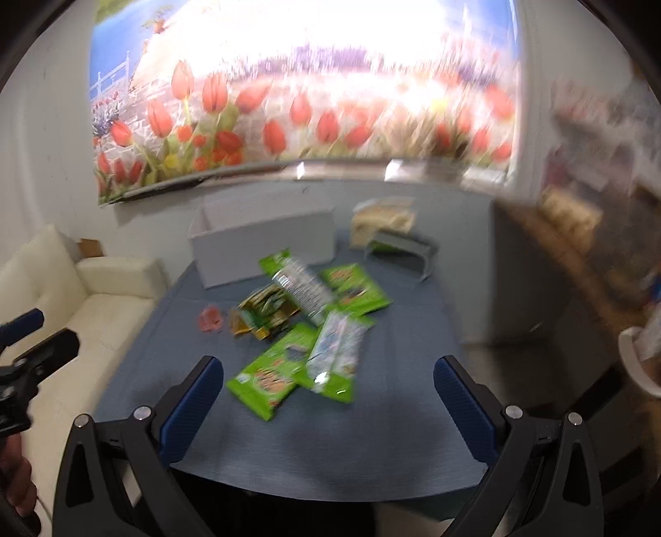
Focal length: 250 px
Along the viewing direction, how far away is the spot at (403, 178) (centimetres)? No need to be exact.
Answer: It's 66 centimetres away.
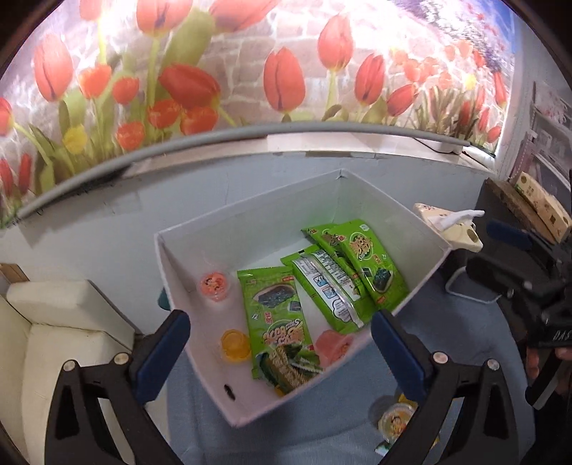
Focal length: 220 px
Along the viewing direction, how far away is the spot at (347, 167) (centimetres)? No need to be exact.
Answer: It's 38 centimetres away.
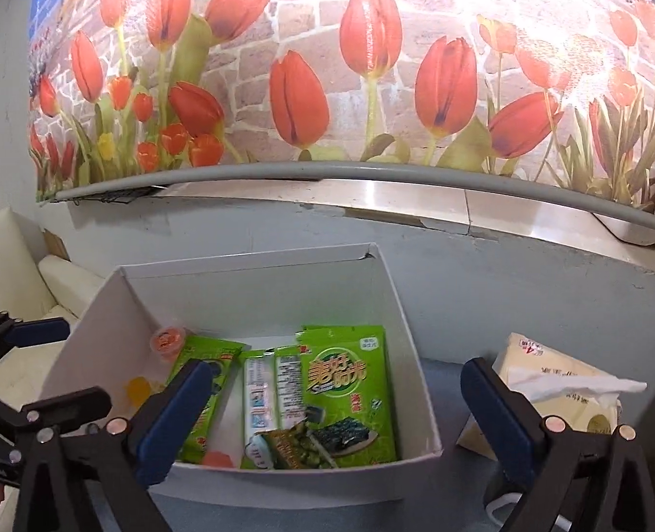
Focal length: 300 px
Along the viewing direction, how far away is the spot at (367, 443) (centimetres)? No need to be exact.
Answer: It's 21 centimetres away.
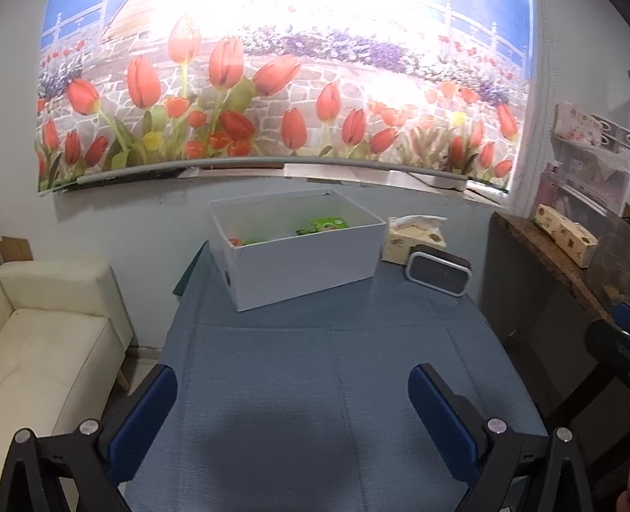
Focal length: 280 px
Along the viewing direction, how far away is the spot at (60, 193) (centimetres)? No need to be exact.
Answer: It's 58 centimetres away.
